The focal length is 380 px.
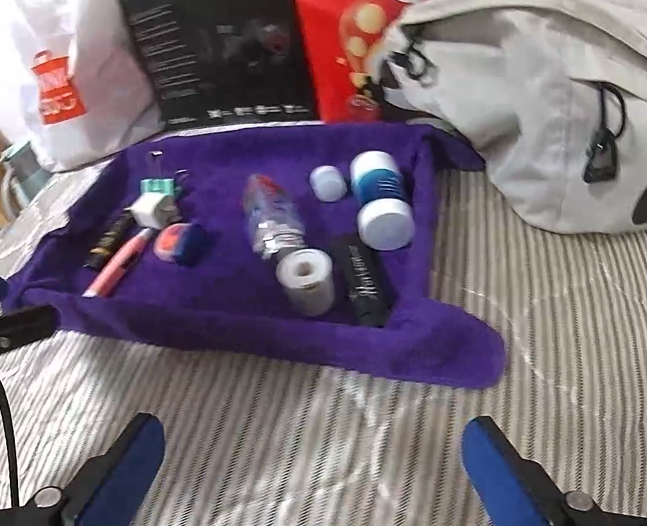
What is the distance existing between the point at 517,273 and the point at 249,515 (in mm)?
227

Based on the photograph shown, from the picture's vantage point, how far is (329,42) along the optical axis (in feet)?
1.057

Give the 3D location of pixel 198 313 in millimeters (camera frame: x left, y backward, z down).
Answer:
(72, -210, 28)

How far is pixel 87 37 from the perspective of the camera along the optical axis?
326mm

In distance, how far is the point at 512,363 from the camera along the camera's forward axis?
19.9 cm

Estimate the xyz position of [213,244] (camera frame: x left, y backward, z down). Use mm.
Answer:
(87, -297, -15)

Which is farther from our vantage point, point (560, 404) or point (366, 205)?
point (366, 205)

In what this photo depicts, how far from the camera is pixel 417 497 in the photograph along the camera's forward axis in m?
0.160

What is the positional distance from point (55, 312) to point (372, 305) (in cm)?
17.9

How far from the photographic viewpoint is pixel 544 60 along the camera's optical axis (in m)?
0.178

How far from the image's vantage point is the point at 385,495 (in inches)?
6.44

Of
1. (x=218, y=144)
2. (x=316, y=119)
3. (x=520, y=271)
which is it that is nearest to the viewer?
(x=520, y=271)

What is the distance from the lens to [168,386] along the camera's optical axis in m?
0.224

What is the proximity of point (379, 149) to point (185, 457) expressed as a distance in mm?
277

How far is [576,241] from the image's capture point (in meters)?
0.253

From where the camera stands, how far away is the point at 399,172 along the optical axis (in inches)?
10.90

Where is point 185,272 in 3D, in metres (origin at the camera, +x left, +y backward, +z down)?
(0.106, -0.283, 0.006)

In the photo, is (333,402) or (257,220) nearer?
(333,402)

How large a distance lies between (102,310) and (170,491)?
5.09 inches

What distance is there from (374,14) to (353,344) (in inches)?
11.07

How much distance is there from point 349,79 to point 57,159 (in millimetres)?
425

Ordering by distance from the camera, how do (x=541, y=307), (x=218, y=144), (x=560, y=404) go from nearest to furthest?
(x=560, y=404) < (x=541, y=307) < (x=218, y=144)
